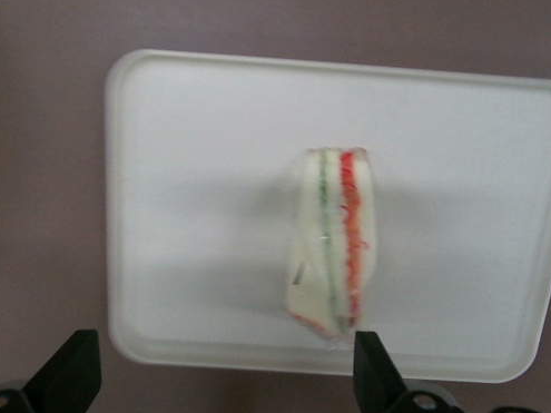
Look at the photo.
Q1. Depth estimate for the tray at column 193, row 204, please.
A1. About 14.1 in

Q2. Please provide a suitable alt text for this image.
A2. A wrapped sandwich lies on a white tray, viewed from above a robotic gripper.

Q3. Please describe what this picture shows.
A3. A wrapped sandwich with green and red layers of filling rests on a white tray on a brownish surface, with two black gripper fingers visible at the bottom edge.

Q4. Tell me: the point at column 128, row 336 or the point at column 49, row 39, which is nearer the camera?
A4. The point at column 49, row 39

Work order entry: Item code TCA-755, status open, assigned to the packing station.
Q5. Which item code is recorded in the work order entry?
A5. The item code recorded is TCA-755.

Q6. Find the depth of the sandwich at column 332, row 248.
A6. About 12.9 in

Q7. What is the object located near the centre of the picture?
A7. A wrapped sandwich

